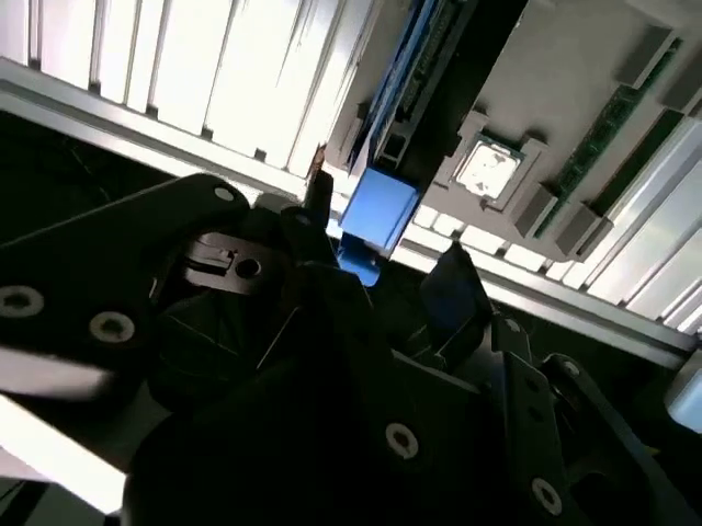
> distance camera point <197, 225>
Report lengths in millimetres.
92 mm
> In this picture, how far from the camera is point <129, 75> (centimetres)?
30.2 cm
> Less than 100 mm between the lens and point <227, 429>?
Yes
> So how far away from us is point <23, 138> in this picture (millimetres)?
1191 mm
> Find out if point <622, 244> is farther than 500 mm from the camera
No
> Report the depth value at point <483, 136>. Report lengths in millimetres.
299 mm
